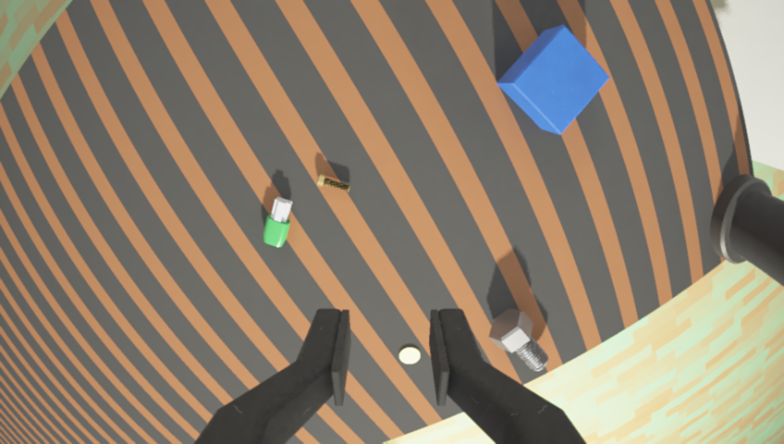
<question>How far past the fingertips, in the pointing direction, is the plug at x=277, y=223? (Unit: m)</question>
<answer>0.149 m</answer>
<question>What's the along-axis gap between the gripper tips and the block at x=554, y=80? (Unit: m)</question>
<answer>0.126 m</answer>
<question>How far must I translate sideways so my jaws align with the bolt at x=518, y=338? (Unit: m)</question>
<answer>right by 0.101 m</answer>
<question>Determine the left-right offset of the coin at x=410, y=354 from the fingertips. (Unit: m)</question>
<answer>right by 0.017 m</answer>
<question>How should I move, left or right, to get my gripper in line with the bolt at x=331, y=183?</question>
<answer>left</answer>
<question>The plug at x=277, y=223 sideways from the fingers: how far? (Unit: m)</question>
<answer>left by 0.082 m</answer>
<question>Side of the block at x=554, y=80 with respect to the end effector: left or right?</question>
<answer>right</answer>
<question>How far is the spot at x=235, y=42 from my fingertips? (Unit: m)</question>
<answer>0.228 m</answer>
